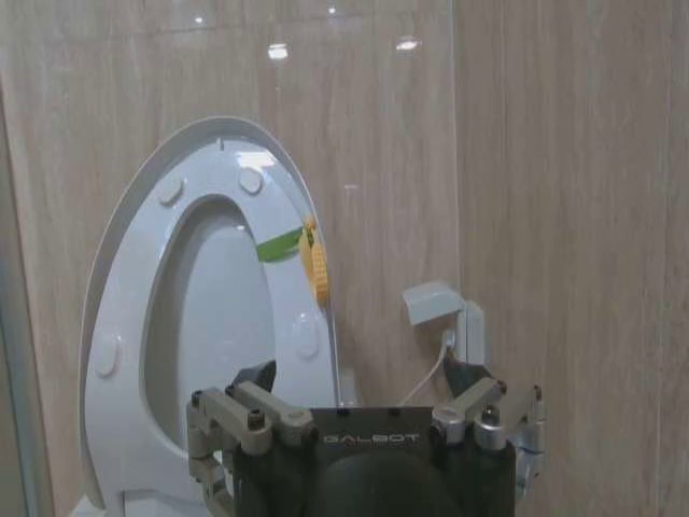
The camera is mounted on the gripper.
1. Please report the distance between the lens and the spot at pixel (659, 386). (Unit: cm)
Roughly 31.0cm.
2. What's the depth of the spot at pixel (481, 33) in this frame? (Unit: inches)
Roughly 26.4in.
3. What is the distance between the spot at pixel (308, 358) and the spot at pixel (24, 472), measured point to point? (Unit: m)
Roughly 0.865m.
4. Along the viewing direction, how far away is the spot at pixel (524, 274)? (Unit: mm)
Roughly 538mm.
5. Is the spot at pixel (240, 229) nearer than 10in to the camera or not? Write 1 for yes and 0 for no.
0
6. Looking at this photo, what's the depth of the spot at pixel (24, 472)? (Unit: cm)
Roughly 84.8cm.
